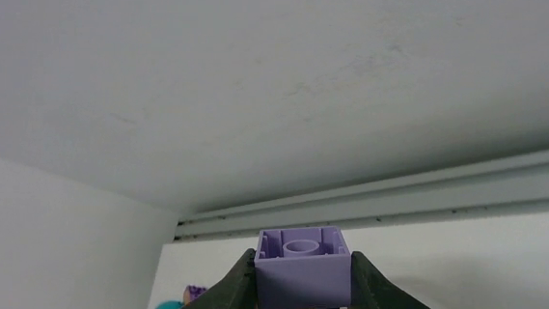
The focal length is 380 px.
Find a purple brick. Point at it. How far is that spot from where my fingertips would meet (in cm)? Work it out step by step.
Where the fingertips would meet: pixel (305, 260), depth ≈ 14.9 cm
Purple brick: pixel (302, 265), depth ≈ 12.4 cm
Forward = object depth - fingertip depth = 12.4 - 14.9 = -2.5 cm
Right of the fingertips ≈ -0.1 cm
Down from the fingertips ≈ -0.2 cm
Total distance = √(forward² + right² + down²) = √((-2.5)² + (-0.1)² + (-0.2)²) = 2.5 cm
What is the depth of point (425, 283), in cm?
31.7
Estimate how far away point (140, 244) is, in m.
0.777
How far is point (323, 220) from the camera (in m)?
0.459
